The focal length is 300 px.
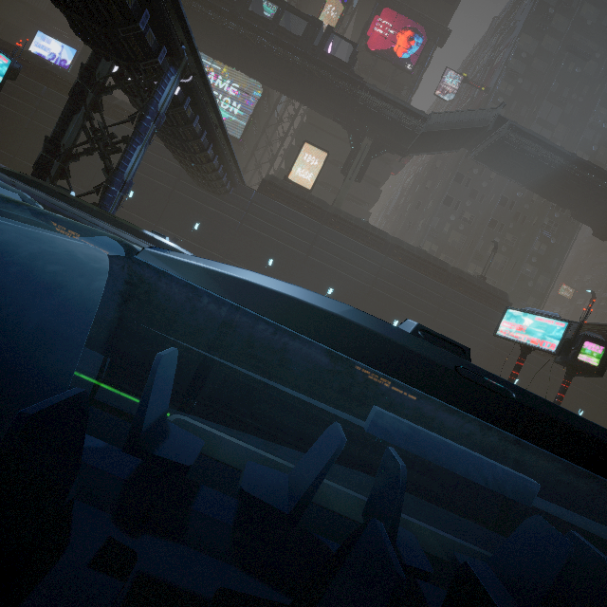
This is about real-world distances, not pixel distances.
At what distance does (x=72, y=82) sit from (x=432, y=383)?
34905 millimetres

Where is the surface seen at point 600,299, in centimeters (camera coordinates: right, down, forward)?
(6221, -89, 6350)

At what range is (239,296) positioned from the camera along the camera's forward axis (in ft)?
5.30

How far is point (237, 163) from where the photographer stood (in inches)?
829

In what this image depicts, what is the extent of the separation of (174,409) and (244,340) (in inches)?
707

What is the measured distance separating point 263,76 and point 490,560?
35.8 m

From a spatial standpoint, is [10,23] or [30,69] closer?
[30,69]

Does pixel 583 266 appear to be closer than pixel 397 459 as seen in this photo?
No

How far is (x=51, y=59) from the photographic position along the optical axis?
3784cm

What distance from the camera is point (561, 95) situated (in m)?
35.8

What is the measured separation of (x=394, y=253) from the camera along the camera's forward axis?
2581cm

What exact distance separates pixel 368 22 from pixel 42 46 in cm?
3998

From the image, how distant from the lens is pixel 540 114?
36.2 m

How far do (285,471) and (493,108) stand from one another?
34.7 meters

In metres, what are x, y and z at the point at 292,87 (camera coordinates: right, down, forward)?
(-1.02, -20.22, 28.44)

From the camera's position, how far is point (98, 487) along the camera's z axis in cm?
224

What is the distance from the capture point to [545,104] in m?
36.2

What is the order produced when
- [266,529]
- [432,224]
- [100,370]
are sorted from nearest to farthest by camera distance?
[266,529] < [100,370] < [432,224]

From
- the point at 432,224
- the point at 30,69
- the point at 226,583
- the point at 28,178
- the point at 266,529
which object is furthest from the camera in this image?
the point at 432,224

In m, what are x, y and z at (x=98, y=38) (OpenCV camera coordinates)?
(-6.74, -8.71, 9.97)

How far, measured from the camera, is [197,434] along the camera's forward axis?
296cm

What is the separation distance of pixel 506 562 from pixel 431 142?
33.0 m

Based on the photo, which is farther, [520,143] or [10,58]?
[520,143]
